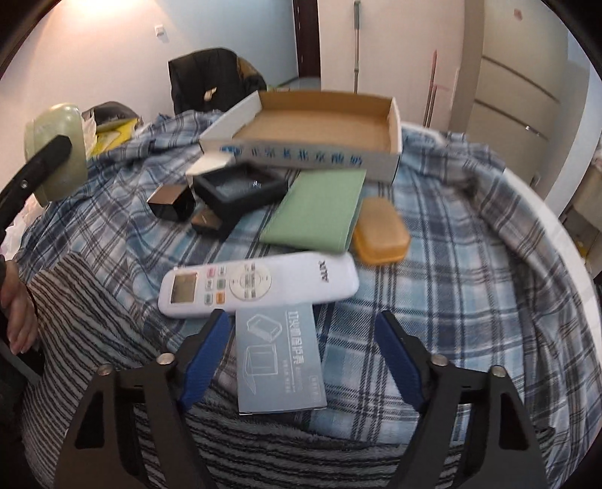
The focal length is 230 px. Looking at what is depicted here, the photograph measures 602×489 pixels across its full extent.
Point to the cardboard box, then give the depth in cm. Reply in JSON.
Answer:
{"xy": [320, 132], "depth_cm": 29.6}

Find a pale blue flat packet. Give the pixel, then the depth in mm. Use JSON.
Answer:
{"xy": [280, 361], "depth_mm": 112}

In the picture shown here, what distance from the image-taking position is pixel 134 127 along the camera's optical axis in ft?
1.33

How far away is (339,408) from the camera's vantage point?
0.364 ft

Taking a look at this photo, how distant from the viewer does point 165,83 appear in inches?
51.65

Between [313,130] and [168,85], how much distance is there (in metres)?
1.98

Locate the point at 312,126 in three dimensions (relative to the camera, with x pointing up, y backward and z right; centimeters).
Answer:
(18.6, -30.9, 1.9)

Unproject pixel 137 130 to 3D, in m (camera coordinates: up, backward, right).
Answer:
(0.294, -0.402, -0.395)

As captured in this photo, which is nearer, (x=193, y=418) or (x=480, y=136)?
(x=193, y=418)

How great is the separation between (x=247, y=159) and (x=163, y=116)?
339 mm

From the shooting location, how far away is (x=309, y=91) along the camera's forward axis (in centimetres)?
31.7

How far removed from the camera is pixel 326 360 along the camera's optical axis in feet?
0.43

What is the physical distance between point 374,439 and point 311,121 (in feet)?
1.25

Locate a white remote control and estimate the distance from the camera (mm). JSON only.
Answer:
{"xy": [260, 284], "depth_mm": 148}

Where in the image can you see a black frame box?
[241,190]

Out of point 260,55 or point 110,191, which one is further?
point 260,55

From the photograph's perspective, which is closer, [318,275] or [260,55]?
[318,275]

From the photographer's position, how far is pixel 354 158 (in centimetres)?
21.3

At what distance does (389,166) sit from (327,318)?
0.519 ft

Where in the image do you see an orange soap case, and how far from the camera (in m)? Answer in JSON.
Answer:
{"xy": [382, 231], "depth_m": 0.169}

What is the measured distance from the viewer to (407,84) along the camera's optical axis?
108.3 centimetres

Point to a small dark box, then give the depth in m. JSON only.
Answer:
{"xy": [173, 203], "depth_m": 0.194}

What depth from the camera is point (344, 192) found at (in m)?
0.19
